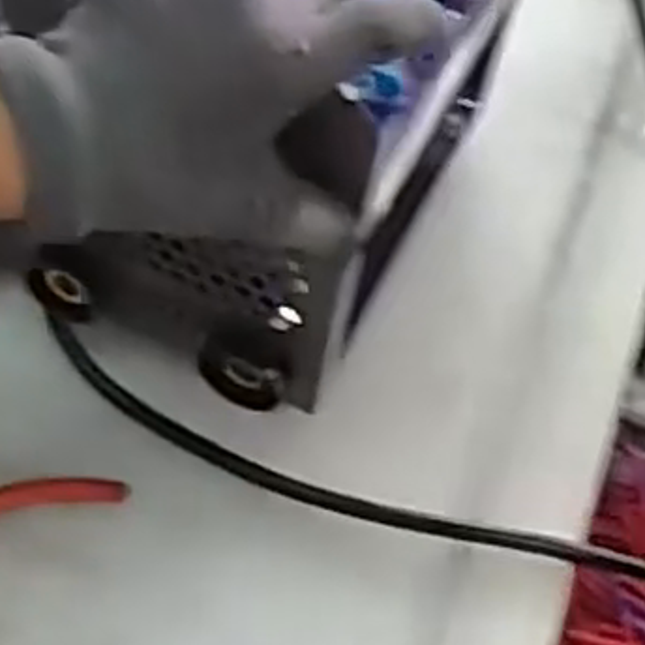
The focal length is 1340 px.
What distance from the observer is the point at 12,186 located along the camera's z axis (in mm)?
409

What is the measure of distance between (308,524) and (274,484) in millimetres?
22

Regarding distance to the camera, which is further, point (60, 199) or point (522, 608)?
point (522, 608)

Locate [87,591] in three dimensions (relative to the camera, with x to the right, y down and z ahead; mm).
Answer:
(-94, 106, 540)

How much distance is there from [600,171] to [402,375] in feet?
0.539

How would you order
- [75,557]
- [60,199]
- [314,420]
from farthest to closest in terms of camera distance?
1. [314,420]
2. [75,557]
3. [60,199]

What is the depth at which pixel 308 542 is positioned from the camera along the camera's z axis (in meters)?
0.565

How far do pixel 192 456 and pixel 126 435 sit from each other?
0.030 metres

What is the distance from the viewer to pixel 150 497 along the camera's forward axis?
22.25 inches

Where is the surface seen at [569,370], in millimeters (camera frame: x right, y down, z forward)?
(119, 23, 662)

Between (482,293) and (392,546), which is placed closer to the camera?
(392,546)

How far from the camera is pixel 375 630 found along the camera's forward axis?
0.548m

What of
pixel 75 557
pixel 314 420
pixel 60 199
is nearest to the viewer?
pixel 60 199

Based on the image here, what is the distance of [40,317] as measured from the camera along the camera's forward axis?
604 mm

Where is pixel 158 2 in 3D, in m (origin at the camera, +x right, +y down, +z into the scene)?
(-0.053, -0.103, 0.422)

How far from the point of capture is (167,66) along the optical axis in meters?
0.418

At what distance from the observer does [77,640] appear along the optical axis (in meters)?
0.530

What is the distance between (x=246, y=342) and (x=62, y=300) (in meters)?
0.087

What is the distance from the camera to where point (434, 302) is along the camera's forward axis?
0.655m

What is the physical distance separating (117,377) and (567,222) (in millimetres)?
246

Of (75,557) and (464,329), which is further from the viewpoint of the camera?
(464,329)

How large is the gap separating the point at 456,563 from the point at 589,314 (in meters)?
0.169

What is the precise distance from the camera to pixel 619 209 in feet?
2.304
